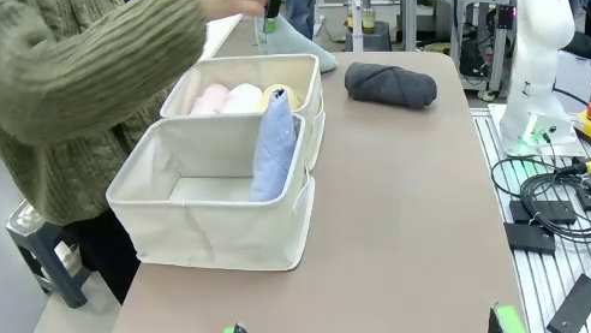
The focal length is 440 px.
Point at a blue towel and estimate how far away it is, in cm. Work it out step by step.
Position in the image: (275, 143)
Endpoints: (257, 143), (293, 150)
Size in the image = √((293 − 257)² + (150 − 143)²) = 37 px
Physical size ≈ 5.5 cm
Distance from the camera = focal length × physical size ÷ size in the image = 440 × 5.5 ÷ 37 = 65.4 cm
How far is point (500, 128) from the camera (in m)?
1.109
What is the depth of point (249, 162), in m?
0.785
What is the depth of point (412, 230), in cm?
68.8
